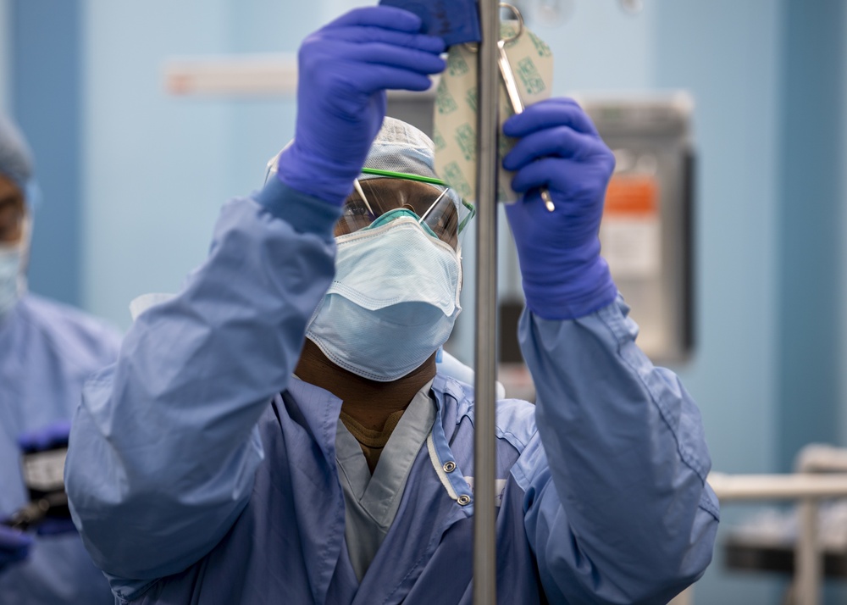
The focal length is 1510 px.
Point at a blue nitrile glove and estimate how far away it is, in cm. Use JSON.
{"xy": [574, 213], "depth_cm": 122.3}
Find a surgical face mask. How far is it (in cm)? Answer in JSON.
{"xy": [389, 301], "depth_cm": 139.3}
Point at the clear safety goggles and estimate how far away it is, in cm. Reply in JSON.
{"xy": [405, 203], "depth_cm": 145.0}
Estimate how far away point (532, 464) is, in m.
1.415
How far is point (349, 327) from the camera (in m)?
1.421
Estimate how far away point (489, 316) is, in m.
1.183
